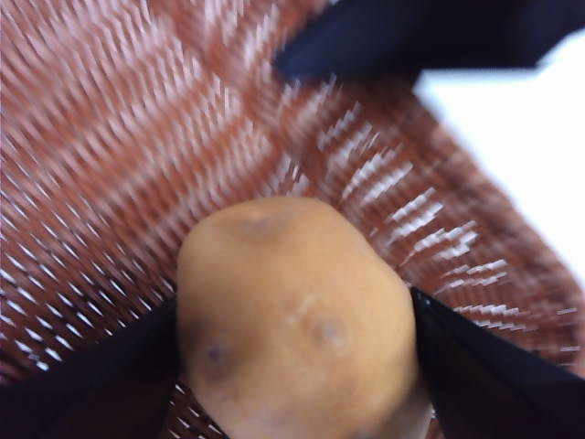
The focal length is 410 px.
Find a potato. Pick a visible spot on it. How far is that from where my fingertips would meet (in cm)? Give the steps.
Where the fingertips would meet: at (299, 303), depth ≈ 13.3 cm
Potato: at (295, 319), depth ≈ 9.1 cm
Ahead = object depth − fingertip depth = 9.1 − 13.3 = -4.2 cm
Right of the fingertips ≈ -0.1 cm
Down from the fingertips ≈ -0.5 cm
Straight-line distance = √(ahead² + right² + down²) = √((-4.2)² + (-0.1)² + (-0.5)²) = 4.2 cm
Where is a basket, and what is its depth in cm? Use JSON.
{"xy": [151, 118], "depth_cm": 19.9}
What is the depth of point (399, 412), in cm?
9.8
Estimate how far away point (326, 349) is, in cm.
9.0
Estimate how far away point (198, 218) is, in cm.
19.7
